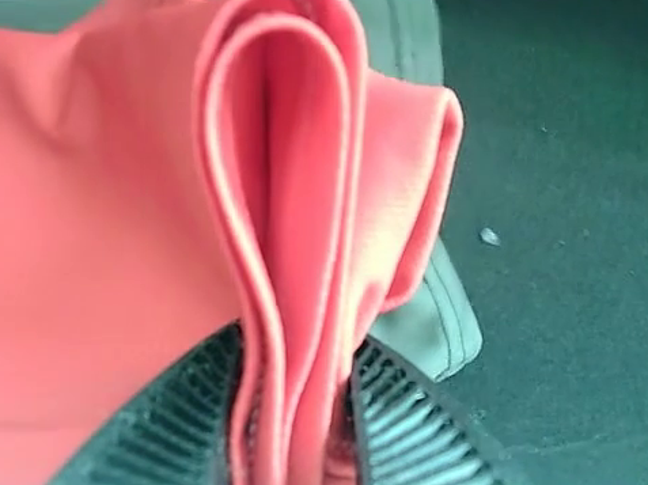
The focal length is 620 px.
**Find the distance between the point at 410,444 and the camera. (in millimeters)**
94

**Give me the range from the camera to the point at 463,154. (in millimeters)**
281

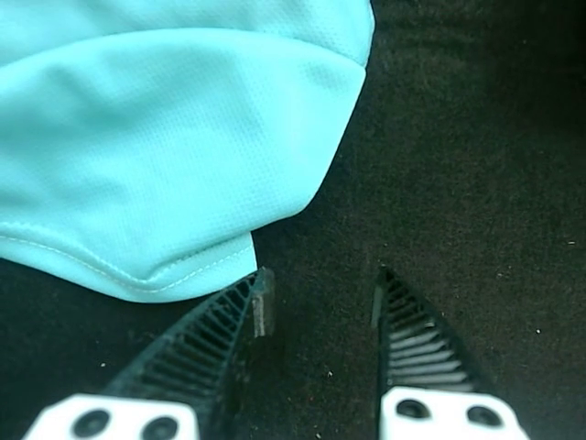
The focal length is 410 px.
**Find the distance between the point at 153,332 and the camera. (in millimeters)**
157

**Give me the range from the camera to the point at 138,230. (in millimeters)**
137

